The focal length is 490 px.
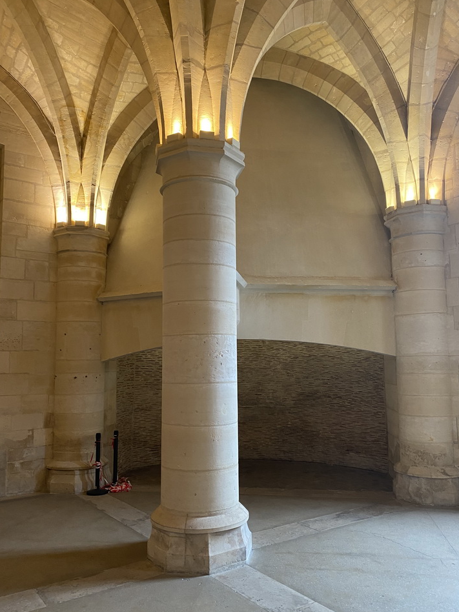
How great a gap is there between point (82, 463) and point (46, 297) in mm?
2918

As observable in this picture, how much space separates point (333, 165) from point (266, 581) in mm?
6474

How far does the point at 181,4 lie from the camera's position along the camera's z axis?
5194 millimetres

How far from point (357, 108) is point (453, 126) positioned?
160 cm

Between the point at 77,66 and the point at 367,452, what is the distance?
347 inches

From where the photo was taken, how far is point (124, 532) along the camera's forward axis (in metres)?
6.18

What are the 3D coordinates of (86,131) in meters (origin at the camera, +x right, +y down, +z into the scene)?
(-2.43, -2.97, 8.43)

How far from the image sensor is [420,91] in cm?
732

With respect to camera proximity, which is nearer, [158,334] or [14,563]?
[14,563]

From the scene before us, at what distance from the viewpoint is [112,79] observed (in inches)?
315

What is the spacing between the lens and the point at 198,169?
5.39 metres

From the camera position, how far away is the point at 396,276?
7.81m

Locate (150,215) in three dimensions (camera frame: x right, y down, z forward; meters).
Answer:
(-1.36, -1.56, 8.52)

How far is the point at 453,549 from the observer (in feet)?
17.9

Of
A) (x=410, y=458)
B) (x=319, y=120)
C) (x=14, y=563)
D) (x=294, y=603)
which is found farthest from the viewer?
(x=319, y=120)

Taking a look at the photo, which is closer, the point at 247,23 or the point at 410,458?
the point at 247,23

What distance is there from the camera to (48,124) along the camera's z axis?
28.2ft

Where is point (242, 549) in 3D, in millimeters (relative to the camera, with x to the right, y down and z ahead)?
(134, 2525, 5078)

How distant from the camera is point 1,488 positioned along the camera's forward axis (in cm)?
797

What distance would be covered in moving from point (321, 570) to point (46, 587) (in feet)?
8.80

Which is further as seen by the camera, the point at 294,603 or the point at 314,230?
the point at 314,230

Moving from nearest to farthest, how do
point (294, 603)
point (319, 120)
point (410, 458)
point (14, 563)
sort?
1. point (294, 603)
2. point (14, 563)
3. point (410, 458)
4. point (319, 120)

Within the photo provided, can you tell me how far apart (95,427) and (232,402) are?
4.26 m
